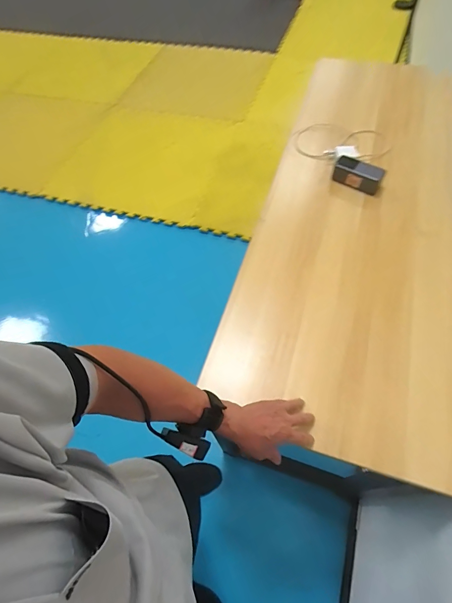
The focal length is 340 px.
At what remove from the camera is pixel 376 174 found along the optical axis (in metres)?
0.894

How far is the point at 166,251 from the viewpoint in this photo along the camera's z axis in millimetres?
1976

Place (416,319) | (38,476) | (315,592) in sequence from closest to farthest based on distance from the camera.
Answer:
1. (38,476)
2. (416,319)
3. (315,592)

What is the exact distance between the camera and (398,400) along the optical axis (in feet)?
2.145

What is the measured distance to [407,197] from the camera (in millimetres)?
921

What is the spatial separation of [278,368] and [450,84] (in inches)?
46.41

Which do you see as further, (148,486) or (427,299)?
(427,299)

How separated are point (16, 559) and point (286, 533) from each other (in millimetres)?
1219

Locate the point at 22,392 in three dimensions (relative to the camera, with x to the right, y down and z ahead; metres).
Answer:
(-0.152, 0.068, 0.255)

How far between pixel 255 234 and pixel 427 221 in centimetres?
45.0

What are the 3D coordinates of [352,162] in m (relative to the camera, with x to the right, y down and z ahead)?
(0.351, -0.383, 0.943)

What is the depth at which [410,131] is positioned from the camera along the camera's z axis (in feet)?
3.606

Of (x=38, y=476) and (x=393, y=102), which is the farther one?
(x=393, y=102)

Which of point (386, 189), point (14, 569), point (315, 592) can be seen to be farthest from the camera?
point (315, 592)

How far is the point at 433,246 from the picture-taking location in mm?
846

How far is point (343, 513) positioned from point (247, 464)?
1.163 feet

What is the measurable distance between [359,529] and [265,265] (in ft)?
2.985

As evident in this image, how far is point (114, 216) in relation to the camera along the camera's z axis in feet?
6.576

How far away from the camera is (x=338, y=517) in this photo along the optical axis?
1.141 metres

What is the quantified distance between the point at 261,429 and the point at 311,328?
277 millimetres

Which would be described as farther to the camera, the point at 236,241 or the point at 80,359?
the point at 236,241

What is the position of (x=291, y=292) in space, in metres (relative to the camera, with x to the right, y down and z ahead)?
(0.149, -0.021, 0.769)

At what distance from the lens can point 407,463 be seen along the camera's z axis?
0.584 metres
